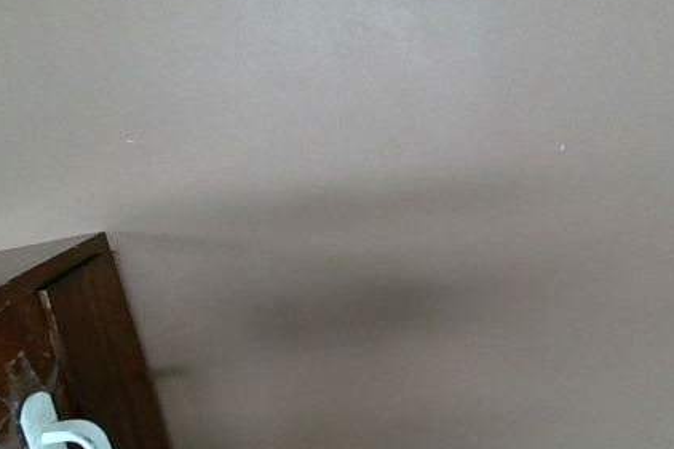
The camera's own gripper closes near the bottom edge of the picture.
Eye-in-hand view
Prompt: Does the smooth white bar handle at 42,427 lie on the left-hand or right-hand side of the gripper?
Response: left

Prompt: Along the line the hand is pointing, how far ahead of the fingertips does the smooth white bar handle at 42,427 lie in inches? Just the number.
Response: 7.1

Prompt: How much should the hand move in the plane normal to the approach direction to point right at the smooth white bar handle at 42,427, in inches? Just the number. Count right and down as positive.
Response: (-6.6, 3.4)

